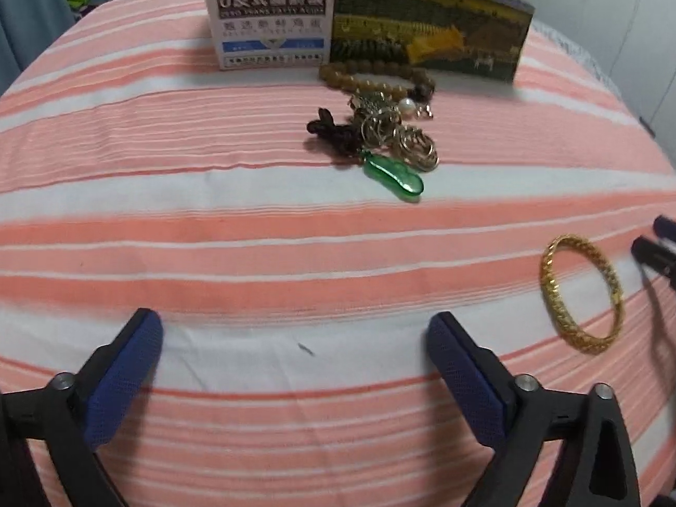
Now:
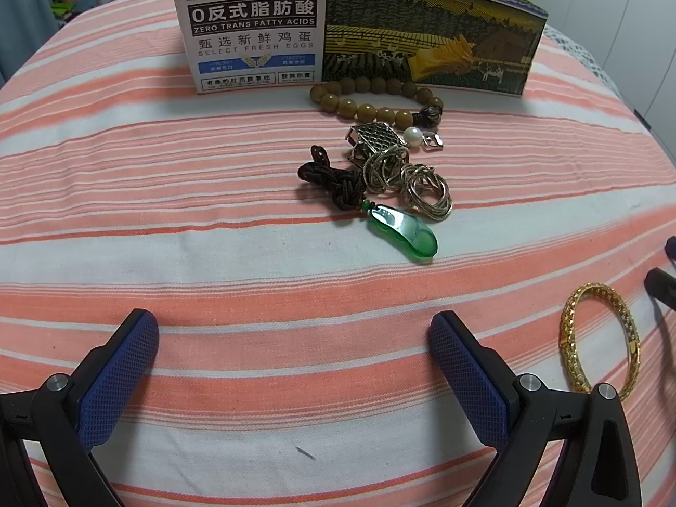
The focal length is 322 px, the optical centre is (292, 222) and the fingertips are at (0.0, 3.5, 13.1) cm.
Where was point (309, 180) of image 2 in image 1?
[315, 133]
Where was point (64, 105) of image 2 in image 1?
[96, 77]
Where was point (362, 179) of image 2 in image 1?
[360, 134]
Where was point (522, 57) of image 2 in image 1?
[511, 47]
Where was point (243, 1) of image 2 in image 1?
out of view
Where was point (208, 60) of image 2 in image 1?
[231, 40]
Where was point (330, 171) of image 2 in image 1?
[334, 126]
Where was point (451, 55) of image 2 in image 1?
[444, 43]
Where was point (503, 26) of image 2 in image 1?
[491, 18]
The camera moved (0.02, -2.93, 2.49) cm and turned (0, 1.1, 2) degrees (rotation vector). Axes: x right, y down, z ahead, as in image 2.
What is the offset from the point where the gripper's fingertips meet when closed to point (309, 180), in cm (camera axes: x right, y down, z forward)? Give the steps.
In image 1: (315, 133)
Lens distortion: small
With the camera's turn undone = (315, 133) rotated by (0, -1.1, -2) degrees = (306, 132)
Disparity in y = 132 − 180 = -48 px
Pixels from centre = 132 − 222 = -90 px
Depth = (focal length × move down − pixels from centre × move ahead) / disparity = (322 × (-2.93) − (-90) × 2.49) / (-48) = (-943.46 − (-224.1)) / (-48) = -719.36 / (-48) = 15.0 cm
Right of the camera = (x − centre x) × depth / focal length = (309 − 292) × 15.0 / 322 = 0.8 cm
Down from the camera = (y − centre y) × depth / focal length = (180 − 222) × 15.0 / 322 = -2.0 cm
Offset = (right, down, depth) − fingertips = (0.8, -2.0, 15.0) − (0.0, 3.5, 13.1) = (0.8, -5.5, 1.9) cm
If I closed now, would that point be between the fingertips? no
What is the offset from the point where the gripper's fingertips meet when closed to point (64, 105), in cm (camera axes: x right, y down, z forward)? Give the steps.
In image 1: (96, 77)
Lens distortion: too large to triangulate
Depth ≈ 20.7 cm
Right of the camera ≈ -19.2 cm
Down from the camera ≈ -9.9 cm
Offset = (right, down, depth) − fingertips = (-19.2, -9.9, 20.7) − (0.0, 3.5, 13.1) = (-19.2, -13.4, 7.6) cm
If I closed now, would that point be between the fingertips? no
